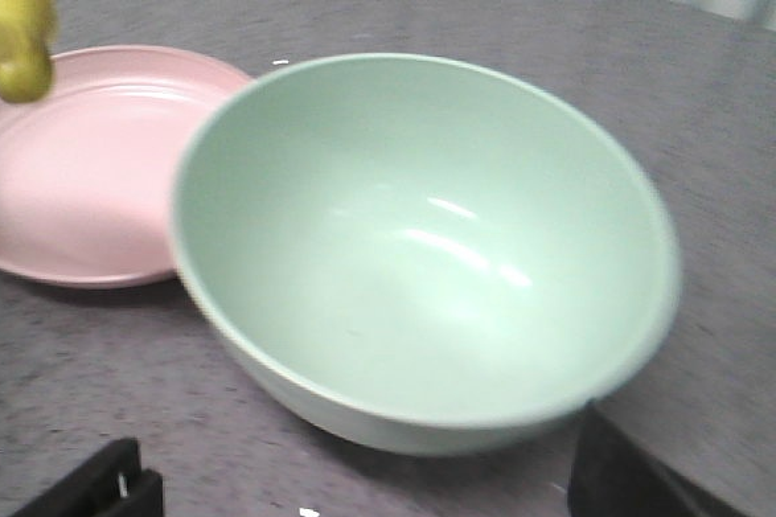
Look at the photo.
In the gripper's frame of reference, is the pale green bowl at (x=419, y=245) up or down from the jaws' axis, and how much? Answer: down: 2.4 cm
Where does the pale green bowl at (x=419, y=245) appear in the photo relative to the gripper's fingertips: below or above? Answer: above
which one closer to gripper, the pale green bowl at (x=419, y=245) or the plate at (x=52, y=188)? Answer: pale green bowl
